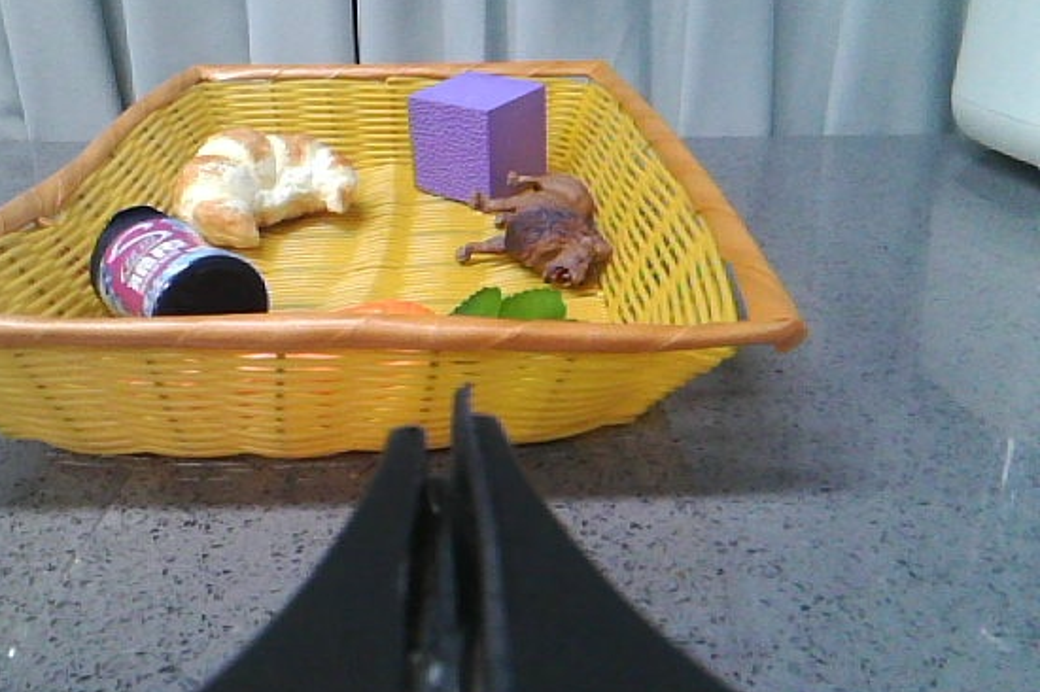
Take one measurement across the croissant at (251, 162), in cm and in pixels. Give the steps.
Actual span: about 5.6 cm
Edges: (239, 129), (274, 223)
Span in the image = sqrt((274 - 239)^2 + (223 - 129)^2) = 100 px
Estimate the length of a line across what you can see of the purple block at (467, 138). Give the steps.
Actual span: about 8.0 cm
Edges: (411, 138), (545, 138)
Span in the image = 545 - 411 = 134 px
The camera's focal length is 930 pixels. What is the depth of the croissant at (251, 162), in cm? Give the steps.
Distance from the camera = focal length * actual span / span in the image = 930 * 5.6 / 100 = 52.1 cm
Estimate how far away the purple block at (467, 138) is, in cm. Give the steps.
Distance from the camera = focal length * actual span / span in the image = 930 * 8.0 / 134 = 55.5 cm
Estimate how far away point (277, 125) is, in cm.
61.5
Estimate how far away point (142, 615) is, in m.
0.25
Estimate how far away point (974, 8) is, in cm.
63.0
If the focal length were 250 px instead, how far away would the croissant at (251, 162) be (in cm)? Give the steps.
Distance from the camera = focal length * actual span / span in the image = 250 * 5.6 / 100 = 14.0 cm
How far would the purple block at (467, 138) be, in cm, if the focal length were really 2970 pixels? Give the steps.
Distance from the camera = focal length * actual span / span in the image = 2970 * 8.0 / 134 = 177.3 cm
